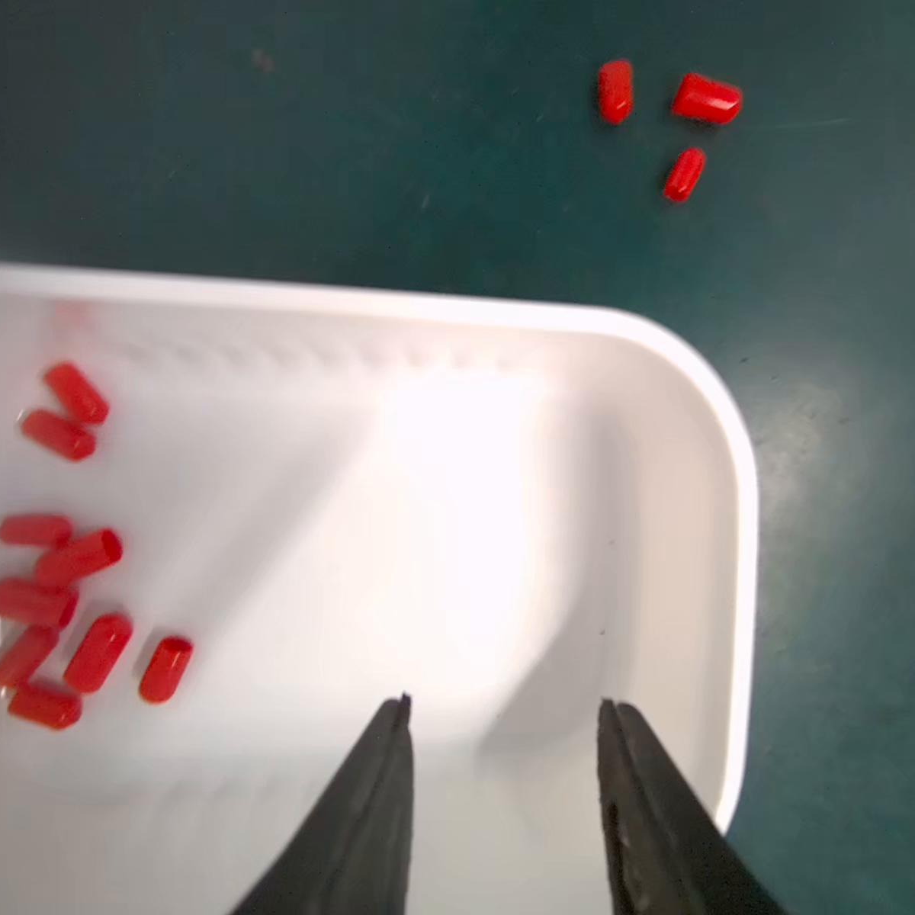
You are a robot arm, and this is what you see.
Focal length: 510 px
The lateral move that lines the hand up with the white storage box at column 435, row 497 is 3 centimetres to the left.
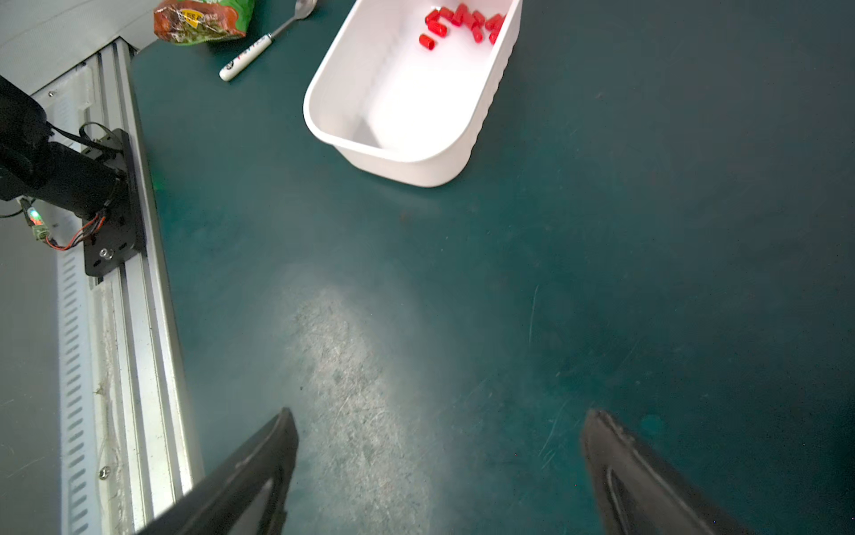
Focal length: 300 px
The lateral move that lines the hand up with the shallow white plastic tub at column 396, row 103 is 5 centimetres to the left.
